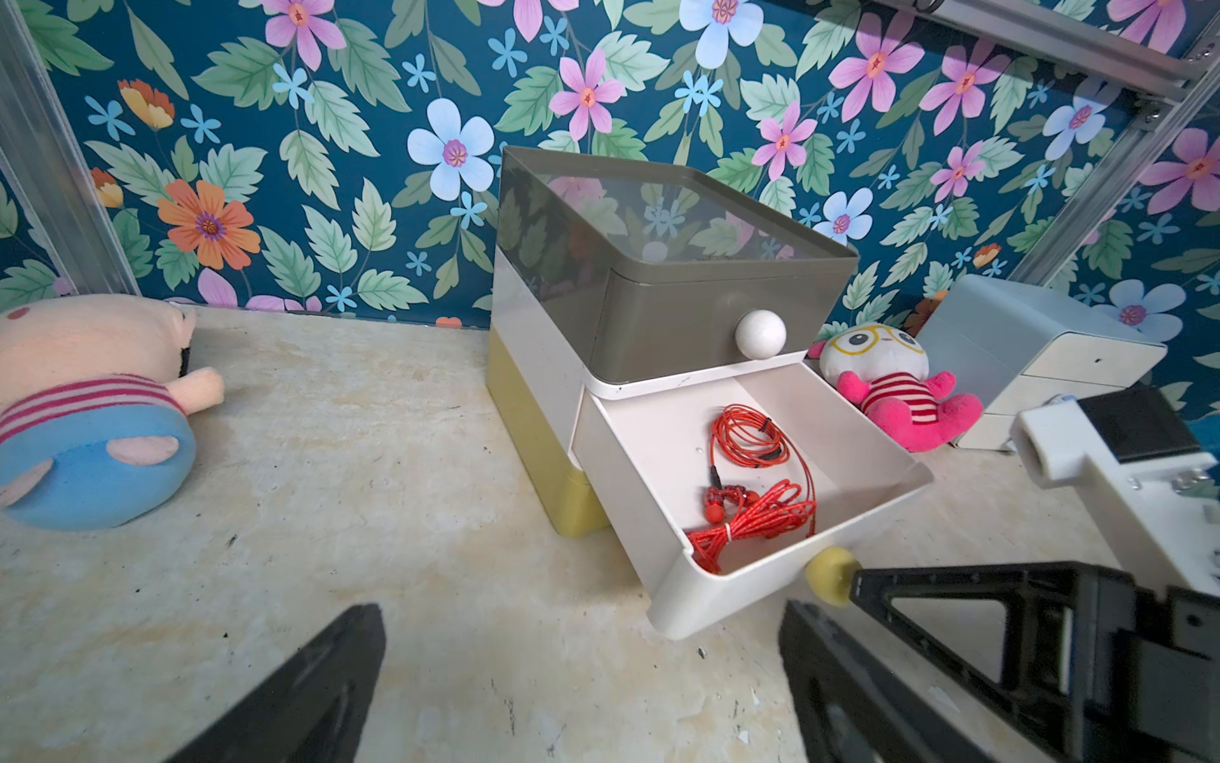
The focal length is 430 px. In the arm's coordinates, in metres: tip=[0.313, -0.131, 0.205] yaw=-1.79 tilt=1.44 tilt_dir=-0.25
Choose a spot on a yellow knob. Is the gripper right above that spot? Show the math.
Yellow knob: at (830, 577)
Spot straight below the gripper: below the image
Error right in the image ≈ 0.148 m
Error up in the image ≈ 0.081 m
Image right, in the arm's axes = (cos(yaw), sin(yaw)) = (cos(-1.79), sin(-1.79)) = (-0.217, -0.976)
Image up, in the arm's axes = (-sin(yaw), cos(yaw)) = (0.976, -0.217)
Move = error right × image right + error up × image up = 0.148 × (-0.217, -0.976) + 0.081 × (0.976, -0.217) = (0.047, -0.162) m
Target = tip + move = (0.313, -0.131) + (0.047, -0.162) = (0.360, -0.293) m
Distance to move = √(0.047² + (-0.162)²) = 0.169 m
Lined up (within 0.02 m)? 0.169 ≥ 0.02, so no
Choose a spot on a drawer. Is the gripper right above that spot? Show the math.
Drawer: at (725, 596)
Spot straight below the gripper: below the image
Error right in the image ≈ 0.084 m
Error up in the image ≈ 0.064 m
Image right, in the arm's axes = (cos(yaw), sin(yaw)) = (cos(-1.79), sin(-1.79)) = (-0.217, -0.976)
Image up, in the arm's axes = (-sin(yaw), cos(yaw)) = (0.976, -0.217)
Move = error right × image right + error up × image up = 0.084 × (-0.217, -0.976) + 0.064 × (0.976, -0.217) = (0.044, -0.096) m
Target = tip + move = (0.313, -0.131) + (0.044, -0.096) = (0.357, -0.227) m
Distance to move = √(0.044² + (-0.096)²) = 0.106 m
Lined up (within 0.02 m)? 0.106 ≥ 0.02, so no
